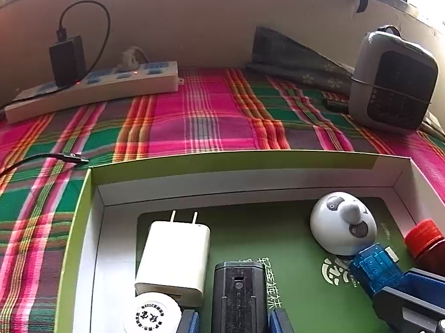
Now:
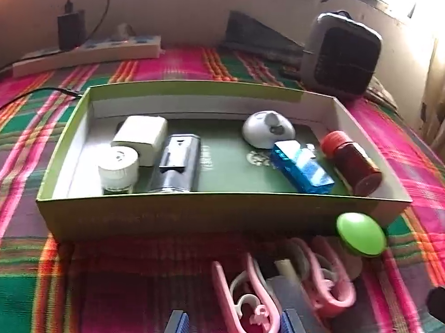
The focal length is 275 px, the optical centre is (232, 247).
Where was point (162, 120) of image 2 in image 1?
[204, 229]
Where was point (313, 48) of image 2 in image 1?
[366, 77]
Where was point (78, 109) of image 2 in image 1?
[76, 220]
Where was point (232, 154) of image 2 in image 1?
[301, 268]
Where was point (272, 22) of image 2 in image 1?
[305, 38]
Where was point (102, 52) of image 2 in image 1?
[109, 87]
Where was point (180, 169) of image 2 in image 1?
out of view
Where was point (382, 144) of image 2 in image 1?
out of view
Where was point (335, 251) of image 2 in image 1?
out of view
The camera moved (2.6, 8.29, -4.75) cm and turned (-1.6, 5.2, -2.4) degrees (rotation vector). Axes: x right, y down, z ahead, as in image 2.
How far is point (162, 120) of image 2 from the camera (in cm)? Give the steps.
In image 1: (204, 229)
Lens distortion: too large to triangulate
Estimated depth: about 18.7 cm
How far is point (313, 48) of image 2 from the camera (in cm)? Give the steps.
In image 1: (366, 77)
Lens distortion: too large to triangulate
Estimated depth: about 30.1 cm
